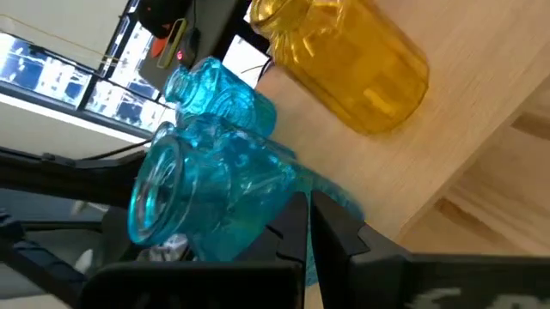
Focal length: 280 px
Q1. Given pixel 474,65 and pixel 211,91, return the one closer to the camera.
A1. pixel 474,65

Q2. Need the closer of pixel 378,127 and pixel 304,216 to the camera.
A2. pixel 304,216

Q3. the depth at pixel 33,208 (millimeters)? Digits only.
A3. 2190

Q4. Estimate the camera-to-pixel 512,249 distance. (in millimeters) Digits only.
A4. 234

